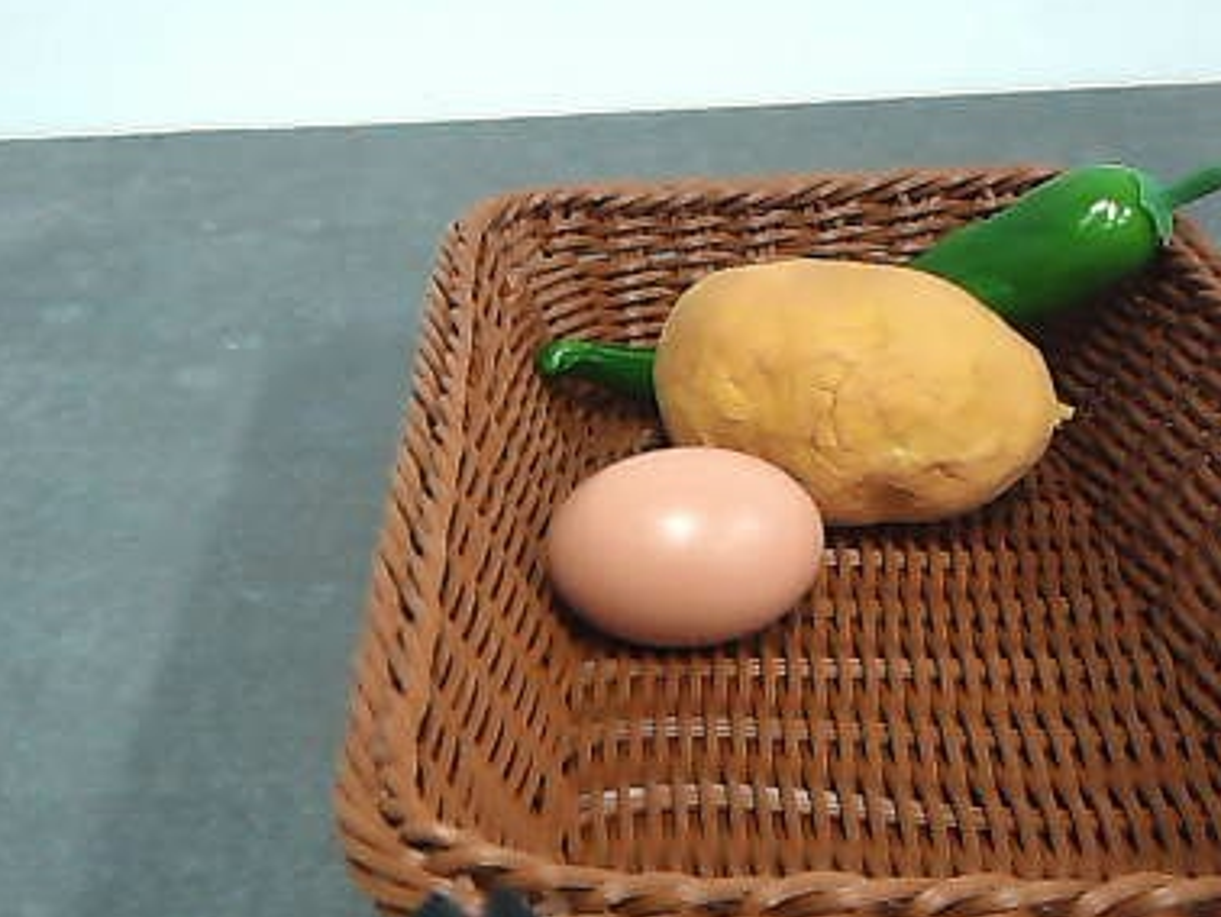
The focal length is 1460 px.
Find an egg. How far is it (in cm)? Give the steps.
Position in the image: (686, 544)
Edges: (547, 547), (825, 547)
Size in pixels = 825 - 547 = 278 px
Real size ~ 5.9 cm
Distance from the camera = focal length * real size / size in pixels = 1460 * 5.9 / 278 = 31.0 cm
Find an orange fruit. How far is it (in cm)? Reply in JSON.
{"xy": [857, 382], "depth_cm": 32.6}
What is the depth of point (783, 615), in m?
0.318
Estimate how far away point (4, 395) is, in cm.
47.6
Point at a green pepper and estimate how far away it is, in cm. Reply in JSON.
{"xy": [1067, 237], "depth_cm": 36.7}
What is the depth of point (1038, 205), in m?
0.376
